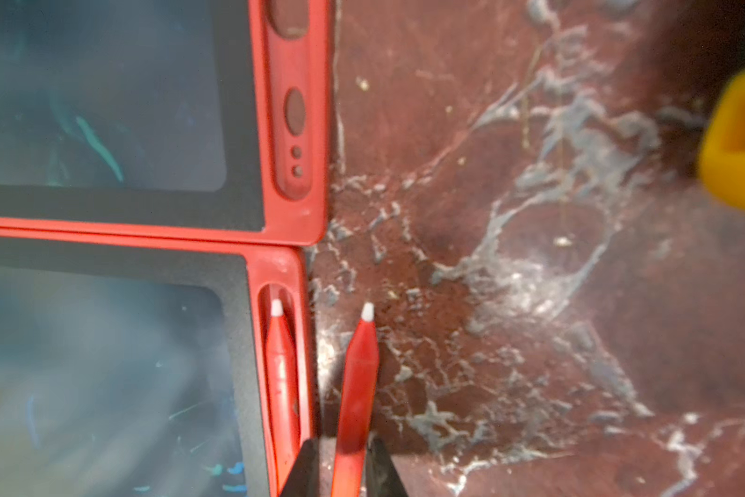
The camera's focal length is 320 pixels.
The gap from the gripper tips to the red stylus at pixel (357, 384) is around twenty-four millimetres.
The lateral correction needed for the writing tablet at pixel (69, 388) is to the left.
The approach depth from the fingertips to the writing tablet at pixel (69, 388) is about twenty-four millimetres.
